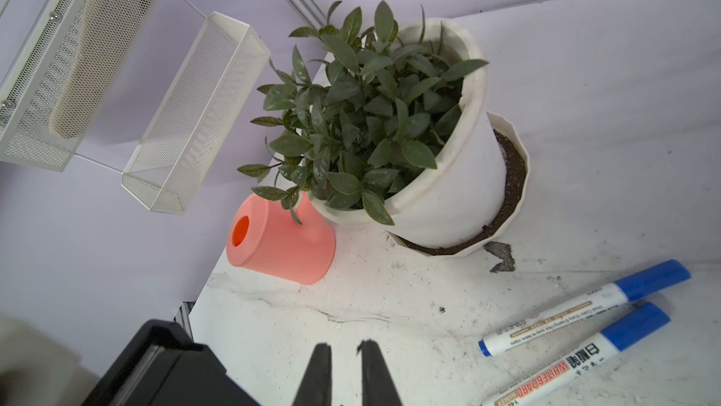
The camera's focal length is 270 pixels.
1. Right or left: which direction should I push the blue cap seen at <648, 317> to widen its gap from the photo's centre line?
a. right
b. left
a
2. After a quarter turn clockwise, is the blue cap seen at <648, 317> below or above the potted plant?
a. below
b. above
a
